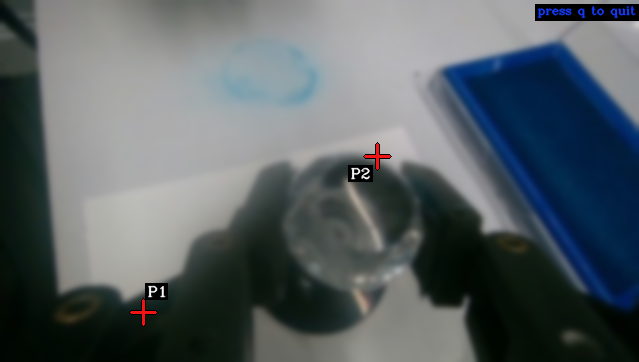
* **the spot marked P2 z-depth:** 16 cm
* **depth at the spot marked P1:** 7 cm
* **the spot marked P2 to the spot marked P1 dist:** 12 cm
